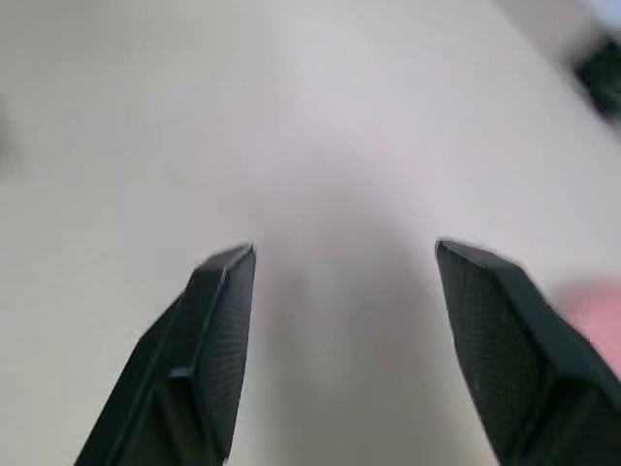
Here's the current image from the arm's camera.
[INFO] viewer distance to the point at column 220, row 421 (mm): 68
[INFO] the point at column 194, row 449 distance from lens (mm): 63
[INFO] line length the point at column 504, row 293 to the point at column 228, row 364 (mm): 51
